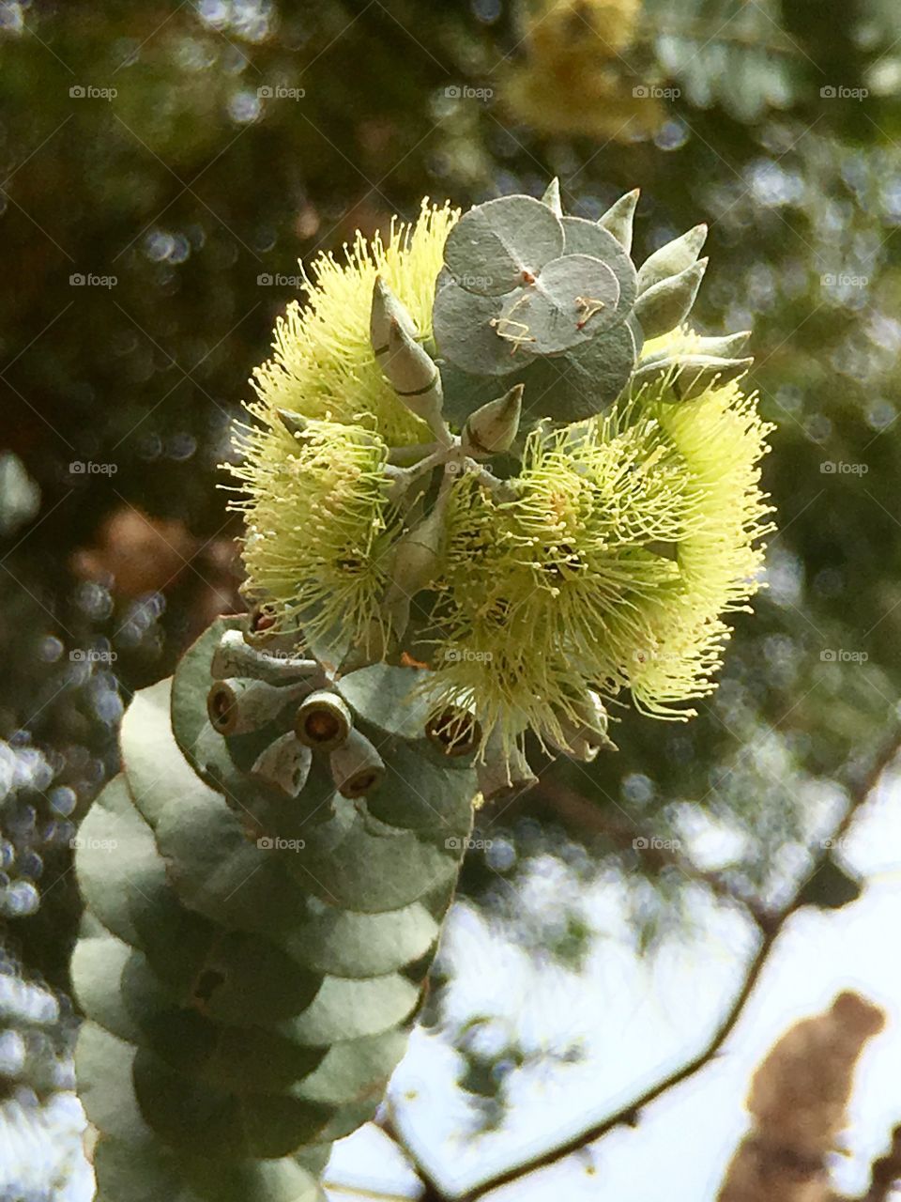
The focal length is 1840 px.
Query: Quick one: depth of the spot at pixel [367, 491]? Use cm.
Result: 18.8 cm.
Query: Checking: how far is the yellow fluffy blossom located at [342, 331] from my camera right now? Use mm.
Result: 195 mm.
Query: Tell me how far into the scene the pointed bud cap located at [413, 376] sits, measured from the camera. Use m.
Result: 0.178 m.
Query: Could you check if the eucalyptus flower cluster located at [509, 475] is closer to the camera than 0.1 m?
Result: No.
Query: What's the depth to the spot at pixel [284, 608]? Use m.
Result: 0.196 m.
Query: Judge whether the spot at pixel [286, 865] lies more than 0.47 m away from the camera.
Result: No.
